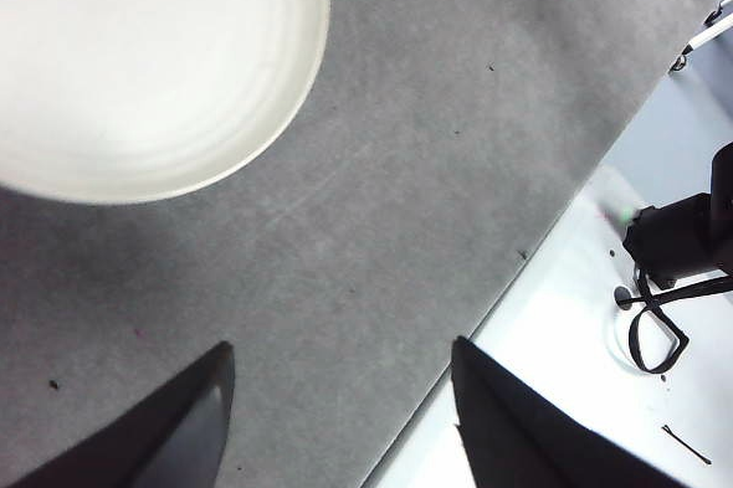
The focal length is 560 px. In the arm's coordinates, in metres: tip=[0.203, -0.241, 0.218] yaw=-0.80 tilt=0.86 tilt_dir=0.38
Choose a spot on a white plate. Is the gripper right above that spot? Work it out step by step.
White plate: at (127, 58)
Going straight down, the gripper lands at: (189, 423)
Error right in the picture ~ -0.059 m
Error up in the picture ~ 0.162 m
Picture right, in the arm's axes = (cos(yaw), sin(yaw)) = (cos(-0.80), sin(-0.80)) = (0.697, -0.717)
Picture up, in the arm's axes = (-sin(yaw), cos(yaw)) = (0.717, 0.697)
Move = error right * picture right + error up * picture up = -0.059 * (0.697, -0.717) + 0.162 * (0.717, 0.697) = (0.075, 0.155) m
New position = tip + move = (0.203, -0.241) + (0.075, 0.155) = (0.278, -0.086) m
Length of the move = sqrt(0.075**2 + 0.155**2) = 0.172 m
Lined up (within 0.02 m)? 0.172 >= 0.02, so no
